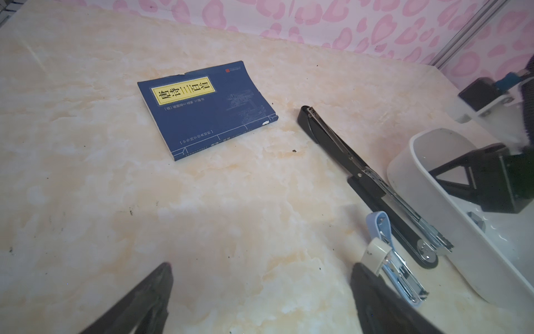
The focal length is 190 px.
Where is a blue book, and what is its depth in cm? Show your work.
Pixel: (208, 105)
Edge pixels: (155, 122), (253, 83)
Apparent size = √((253 - 155)² + (122 - 83)²) = 105 px
Real size ≈ 18.1 cm
Distance from the camera = focal length · real size / apparent size = 190 · 18.1 / 105 = 32.8 cm
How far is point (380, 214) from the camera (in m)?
0.233
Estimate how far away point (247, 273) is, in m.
0.205
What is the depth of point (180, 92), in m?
0.294
